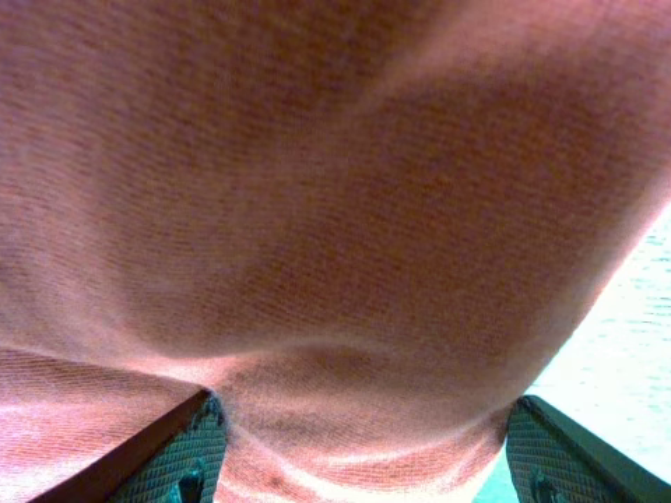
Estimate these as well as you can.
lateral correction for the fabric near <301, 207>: Left
